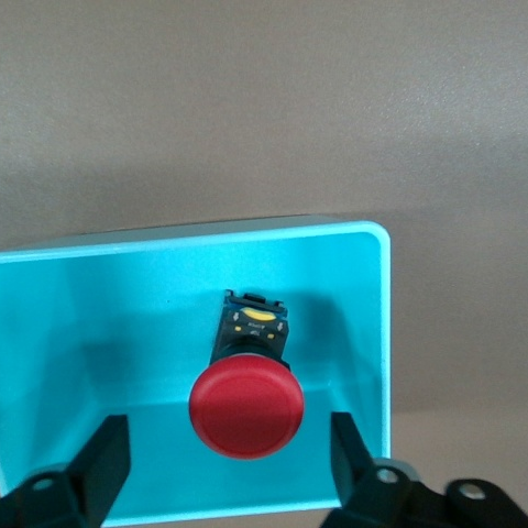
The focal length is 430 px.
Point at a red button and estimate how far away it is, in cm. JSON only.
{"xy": [245, 409], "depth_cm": 13.8}
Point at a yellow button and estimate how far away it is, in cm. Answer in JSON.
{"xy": [255, 314], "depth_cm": 17.0}
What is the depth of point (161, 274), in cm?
20.4
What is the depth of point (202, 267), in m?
0.204
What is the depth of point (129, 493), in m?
0.170
